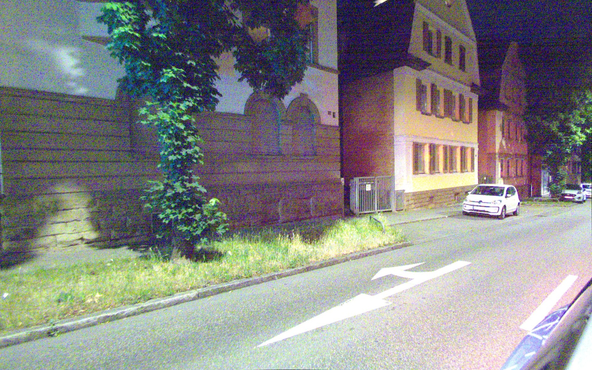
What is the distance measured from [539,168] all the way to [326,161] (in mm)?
33735

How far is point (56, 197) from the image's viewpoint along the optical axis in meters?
6.00

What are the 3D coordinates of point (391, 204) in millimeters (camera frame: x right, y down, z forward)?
(4514, 1019, 13903)

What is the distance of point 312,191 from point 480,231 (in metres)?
5.41

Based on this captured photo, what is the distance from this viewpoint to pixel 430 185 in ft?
53.2

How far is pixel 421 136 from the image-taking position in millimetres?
15381

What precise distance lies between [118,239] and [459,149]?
18856 millimetres

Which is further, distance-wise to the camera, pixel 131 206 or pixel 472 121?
pixel 472 121

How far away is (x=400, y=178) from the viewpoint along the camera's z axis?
1490 cm

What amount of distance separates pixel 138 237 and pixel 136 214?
50 cm

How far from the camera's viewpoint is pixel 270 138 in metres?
9.57

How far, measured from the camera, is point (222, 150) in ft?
27.4

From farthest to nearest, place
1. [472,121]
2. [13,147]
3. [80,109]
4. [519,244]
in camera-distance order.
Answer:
[472,121]
[519,244]
[80,109]
[13,147]

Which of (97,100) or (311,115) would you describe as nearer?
(97,100)

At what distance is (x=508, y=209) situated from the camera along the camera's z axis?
13.5 m

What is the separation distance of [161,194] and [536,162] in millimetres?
40450

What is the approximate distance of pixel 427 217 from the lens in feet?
40.0

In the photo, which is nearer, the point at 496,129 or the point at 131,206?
the point at 131,206

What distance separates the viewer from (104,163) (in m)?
6.54

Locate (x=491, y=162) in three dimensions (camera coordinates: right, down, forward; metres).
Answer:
(15.30, -1.39, 23.42)

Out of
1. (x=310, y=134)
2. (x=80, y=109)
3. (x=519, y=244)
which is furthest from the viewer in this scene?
(x=310, y=134)

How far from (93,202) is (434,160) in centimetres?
1521

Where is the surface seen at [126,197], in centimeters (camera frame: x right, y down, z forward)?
(-366, 34, 678)
